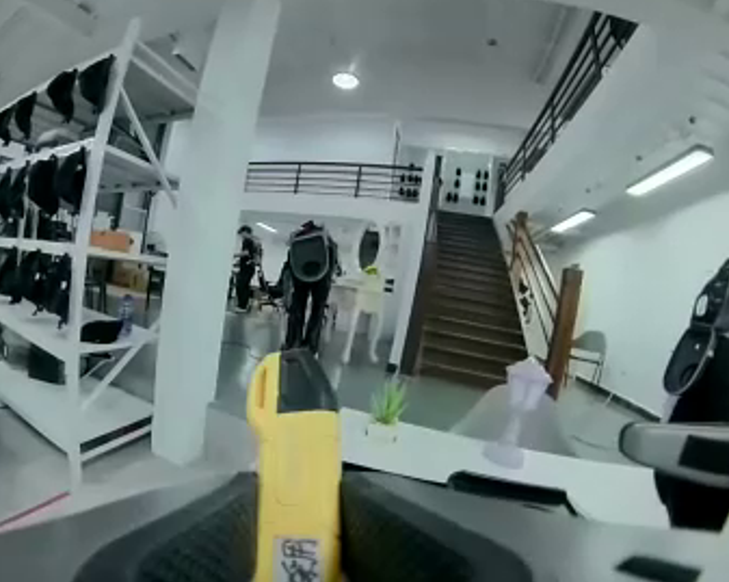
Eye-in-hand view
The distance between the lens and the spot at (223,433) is 1.51 m.
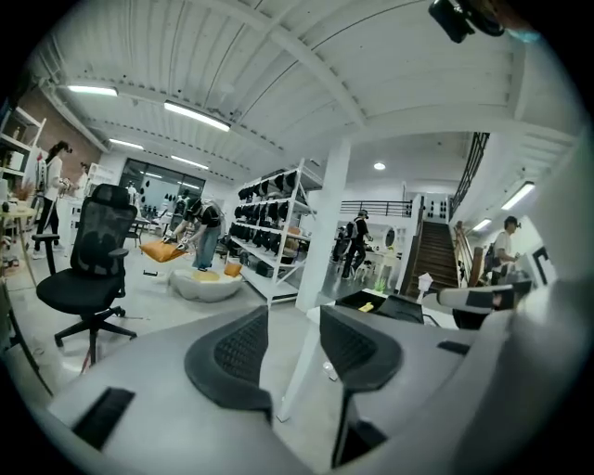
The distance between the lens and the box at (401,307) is 0.39 m.
